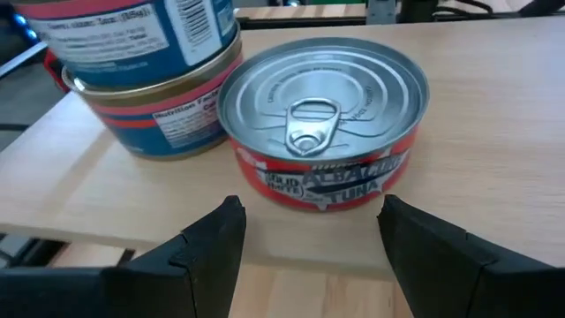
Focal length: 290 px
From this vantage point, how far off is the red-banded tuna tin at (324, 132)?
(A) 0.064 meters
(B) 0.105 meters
(B) 0.105 meters
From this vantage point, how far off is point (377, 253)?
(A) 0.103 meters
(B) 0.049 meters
(A) 0.103 meters
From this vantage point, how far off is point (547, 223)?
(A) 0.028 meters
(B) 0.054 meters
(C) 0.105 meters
(C) 0.105 meters
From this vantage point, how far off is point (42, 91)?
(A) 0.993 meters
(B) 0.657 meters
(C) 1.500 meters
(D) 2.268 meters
(D) 2.268 meters
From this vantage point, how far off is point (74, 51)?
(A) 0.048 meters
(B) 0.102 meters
(B) 0.102 meters
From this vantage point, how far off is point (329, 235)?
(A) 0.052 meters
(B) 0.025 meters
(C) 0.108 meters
(C) 0.108 meters
